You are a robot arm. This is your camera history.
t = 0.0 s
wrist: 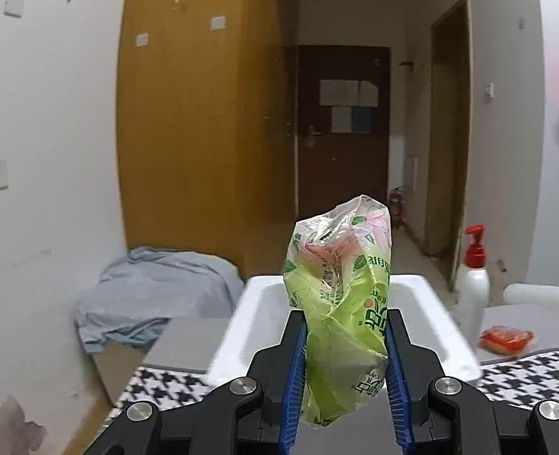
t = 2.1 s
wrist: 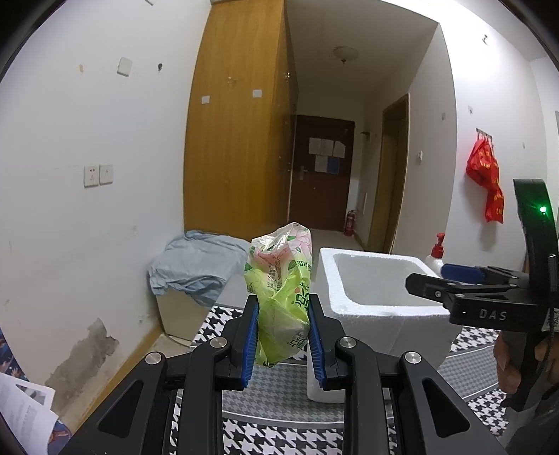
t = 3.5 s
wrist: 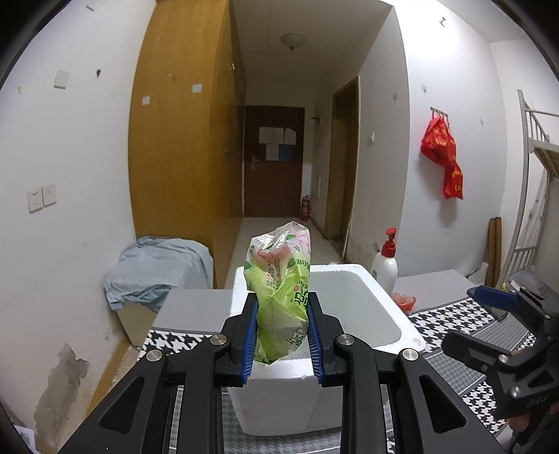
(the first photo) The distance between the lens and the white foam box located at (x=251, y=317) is 28.3 centimeters.
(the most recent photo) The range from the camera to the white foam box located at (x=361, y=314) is 25.5 centimeters.
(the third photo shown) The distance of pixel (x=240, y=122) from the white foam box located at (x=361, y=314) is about 325.8 centimeters.
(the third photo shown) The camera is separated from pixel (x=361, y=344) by 7.5 centimeters.
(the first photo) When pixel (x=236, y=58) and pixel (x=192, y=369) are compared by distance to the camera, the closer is pixel (x=192, y=369).
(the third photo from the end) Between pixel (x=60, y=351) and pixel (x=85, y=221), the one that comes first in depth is pixel (x=60, y=351).
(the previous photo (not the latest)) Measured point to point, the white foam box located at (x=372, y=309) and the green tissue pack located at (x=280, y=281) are 12.0 centimeters apart.
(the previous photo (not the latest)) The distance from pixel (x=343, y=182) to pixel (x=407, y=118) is 204.5 centimeters.
